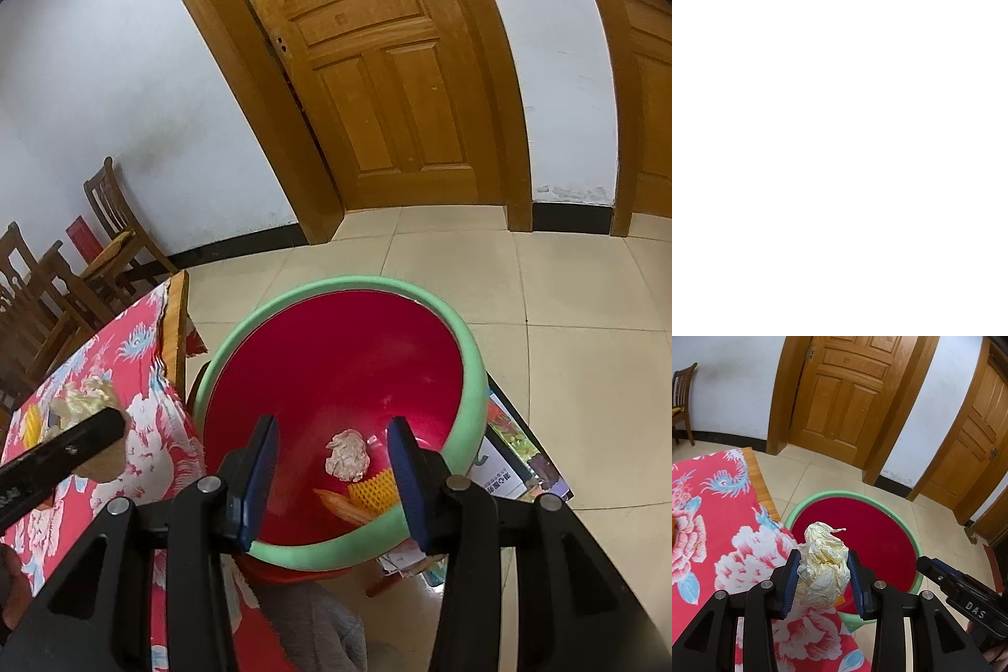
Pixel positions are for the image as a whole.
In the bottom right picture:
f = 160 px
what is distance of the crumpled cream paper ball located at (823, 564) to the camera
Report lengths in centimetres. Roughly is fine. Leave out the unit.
10
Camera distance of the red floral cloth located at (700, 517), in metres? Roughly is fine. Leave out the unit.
0.16
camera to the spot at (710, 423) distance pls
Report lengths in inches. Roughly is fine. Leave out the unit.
41
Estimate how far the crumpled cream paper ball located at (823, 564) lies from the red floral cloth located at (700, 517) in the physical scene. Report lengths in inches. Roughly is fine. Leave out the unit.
8
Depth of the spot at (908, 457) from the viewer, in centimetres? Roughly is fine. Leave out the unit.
117
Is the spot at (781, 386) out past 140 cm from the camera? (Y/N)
N
